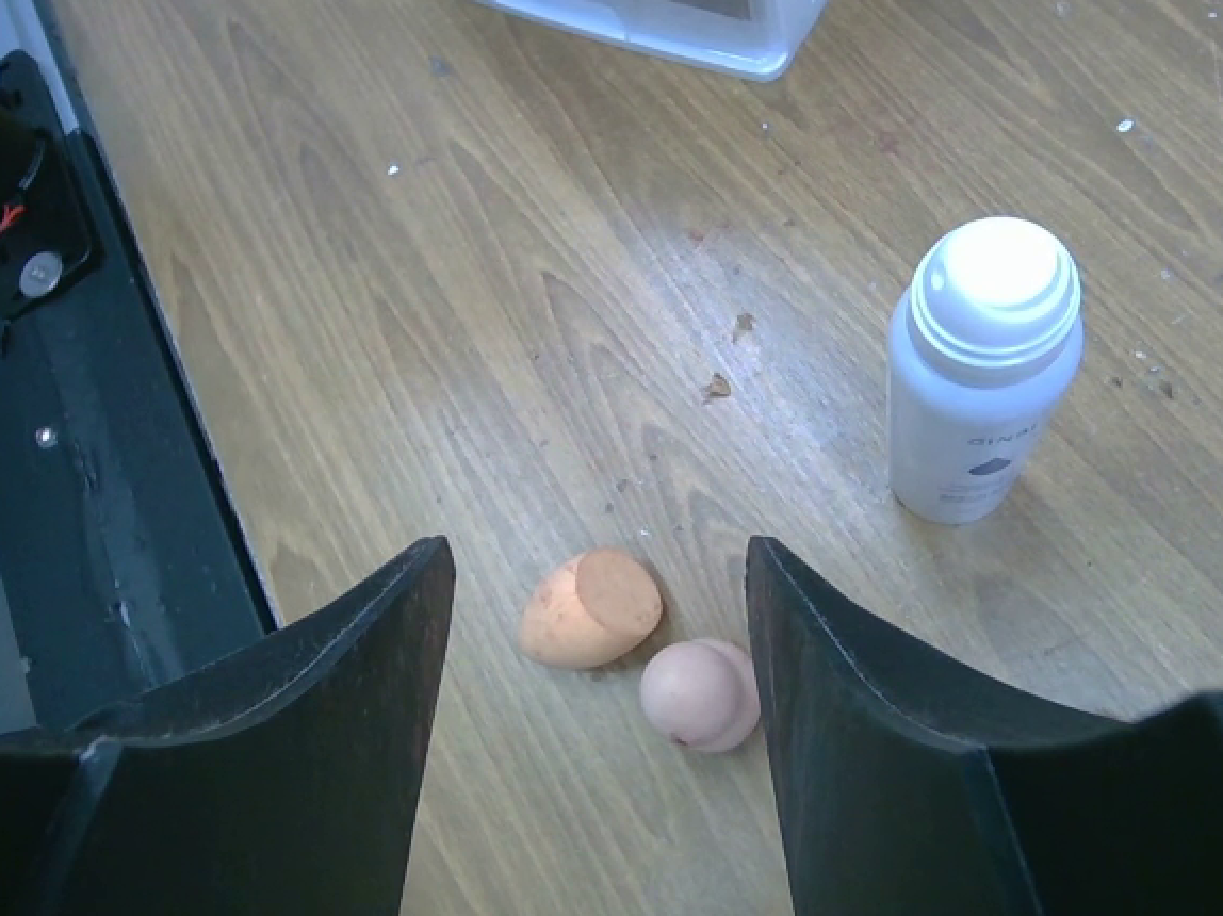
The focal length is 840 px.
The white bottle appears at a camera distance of 16.7 cm.
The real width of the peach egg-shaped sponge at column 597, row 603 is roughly 3.7 cm.
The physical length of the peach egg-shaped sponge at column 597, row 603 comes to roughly 5.3 cm.
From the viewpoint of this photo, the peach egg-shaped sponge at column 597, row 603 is 29.3 cm away.
